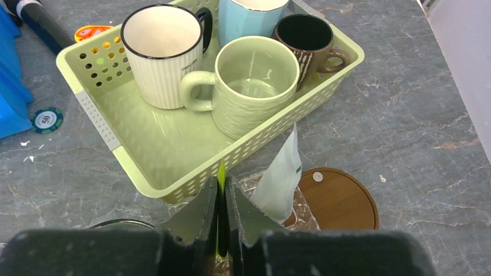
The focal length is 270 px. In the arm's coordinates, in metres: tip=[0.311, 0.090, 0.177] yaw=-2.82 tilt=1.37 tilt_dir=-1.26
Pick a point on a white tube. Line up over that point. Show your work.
White tube: at (279, 178)
Where the gripper would land: (218, 236)
Offset right in the picture ≈ 0.033 m
Offset up in the picture ≈ 0.003 m
Picture right, in the arm's axes = (cos(yaw), sin(yaw)) = (cos(-2.82), sin(-2.82)) = (-0.949, -0.316)
Picture up, in the arm's axes = (-sin(yaw), cos(yaw)) = (0.316, -0.949)
Move = offset right · picture right + offset up · picture up = 0.033 · (-0.949, -0.316) + 0.003 · (0.316, -0.949) = (-0.030, -0.013) m
New position = tip + move = (0.311, 0.090) + (-0.030, -0.013) = (0.281, 0.077) m
Length of the move = √((-0.030)² + (-0.013)²) = 0.033 m
Lined up to begin with (within 0.02 m)? 0.033 ≥ 0.02, so no
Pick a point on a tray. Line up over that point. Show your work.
Tray: at (339, 200)
Where the gripper would land: (218, 236)
Offset right in the picture ≈ 0.130 m
Offset up in the picture ≈ 0.034 m
Picture right, in the arm's axes = (cos(yaw), sin(yaw)) = (cos(-2.82), sin(-2.82)) = (-0.949, -0.316)
Picture up, in the arm's axes = (-sin(yaw), cos(yaw)) = (0.316, -0.949)
Move = offset right · picture right + offset up · picture up = 0.130 · (-0.949, -0.316) + 0.034 · (0.316, -0.949) = (-0.113, -0.073) m
New position = tip + move = (0.311, 0.090) + (-0.113, -0.073) = (0.198, 0.017) m
Length of the move = √((-0.113)² + (-0.073)²) = 0.135 m
Lined up to begin with (within 0.02 m)? 0.135 ≥ 0.02, so no
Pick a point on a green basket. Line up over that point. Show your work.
Green basket: at (104, 119)
Where the gripper would land: (218, 236)
Offset right in the picture ≈ -0.110 m
Offset up in the picture ≈ 0.091 m
Picture right, in the arm's axes = (cos(yaw), sin(yaw)) = (cos(-2.82), sin(-2.82)) = (-0.949, -0.316)
Picture up, in the arm's axes = (-sin(yaw), cos(yaw)) = (0.316, -0.949)
Move = offset right · picture right + offset up · picture up = -0.110 · (-0.949, -0.316) + 0.091 · (0.316, -0.949) = (0.133, -0.052) m
New position = tip + move = (0.311, 0.090) + (0.133, -0.052) = (0.444, 0.038) m
Length of the move = √(0.133² + (-0.052)²) = 0.143 m
Lined up to begin with (within 0.02 m)? 0.143 ≥ 0.02, so no
